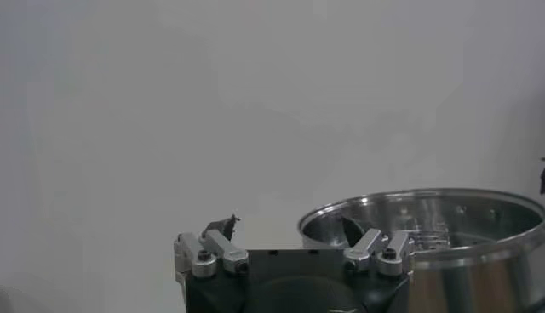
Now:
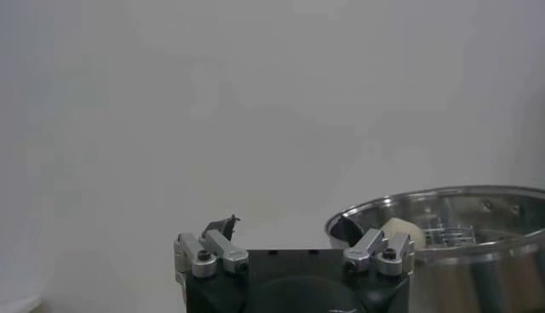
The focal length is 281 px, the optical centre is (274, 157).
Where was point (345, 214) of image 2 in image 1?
[320, 212]
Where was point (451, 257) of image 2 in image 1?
[424, 261]
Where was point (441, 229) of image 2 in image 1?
[417, 230]
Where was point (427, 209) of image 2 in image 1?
[404, 210]
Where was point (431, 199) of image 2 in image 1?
[408, 200]
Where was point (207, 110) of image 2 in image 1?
[183, 96]
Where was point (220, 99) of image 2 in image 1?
[198, 86]
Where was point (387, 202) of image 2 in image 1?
[364, 201]
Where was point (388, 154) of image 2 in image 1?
[369, 153]
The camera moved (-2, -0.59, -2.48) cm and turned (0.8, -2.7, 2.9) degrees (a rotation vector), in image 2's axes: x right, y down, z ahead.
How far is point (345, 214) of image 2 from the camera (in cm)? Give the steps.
In image 1: (320, 212)
Lens distortion: small
Corrected for the turn = (320, 212) rotated by (-0.8, 2.7, -2.9) degrees = (337, 214)
Shift in x = 337 - 345 = -8 px, too small to triangulate
Depth by eye ≈ 48.6 cm
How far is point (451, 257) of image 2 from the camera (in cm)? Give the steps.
In image 1: (424, 261)
Lens distortion: small
Corrected for the turn = (424, 261) rotated by (-0.8, 2.7, -2.9) degrees = (448, 260)
Shift in x = 448 - 451 = -3 px, too small to triangulate
Depth by eye ≈ 27.8 cm
